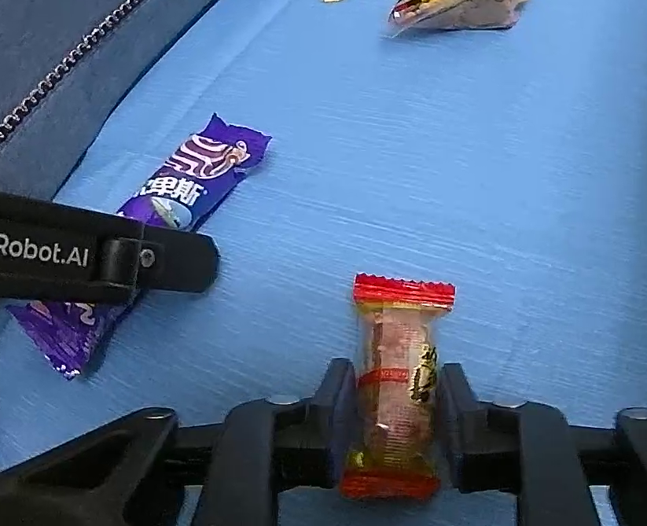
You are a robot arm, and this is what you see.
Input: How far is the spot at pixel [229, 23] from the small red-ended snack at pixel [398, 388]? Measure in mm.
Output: Straight line: 263 mm.
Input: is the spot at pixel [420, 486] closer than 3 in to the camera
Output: No.
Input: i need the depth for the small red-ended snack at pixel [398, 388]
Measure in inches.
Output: The small red-ended snack at pixel [398, 388] sits about 5.6 in away.
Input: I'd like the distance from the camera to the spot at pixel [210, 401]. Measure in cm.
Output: It's about 18.8 cm away.
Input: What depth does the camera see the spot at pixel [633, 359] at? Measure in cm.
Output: The camera is 16.8 cm from the spot at pixel [633, 359].
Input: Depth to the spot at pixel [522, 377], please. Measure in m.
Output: Looks like 0.172 m.
